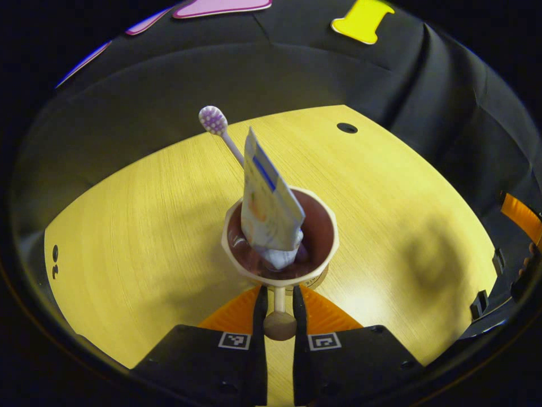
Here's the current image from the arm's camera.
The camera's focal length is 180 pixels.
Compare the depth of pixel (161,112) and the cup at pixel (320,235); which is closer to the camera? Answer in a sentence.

For pixel (161,112) versus the cup at pixel (320,235), closer to the camera is the cup at pixel (320,235).

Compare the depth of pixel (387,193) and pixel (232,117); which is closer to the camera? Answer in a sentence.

For pixel (387,193) versus pixel (232,117), closer to the camera is pixel (387,193).

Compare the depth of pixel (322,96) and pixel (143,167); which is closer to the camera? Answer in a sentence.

For pixel (322,96) versus pixel (143,167), closer to the camera is pixel (143,167).

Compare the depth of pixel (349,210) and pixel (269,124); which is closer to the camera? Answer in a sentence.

For pixel (349,210) versus pixel (269,124), closer to the camera is pixel (349,210).

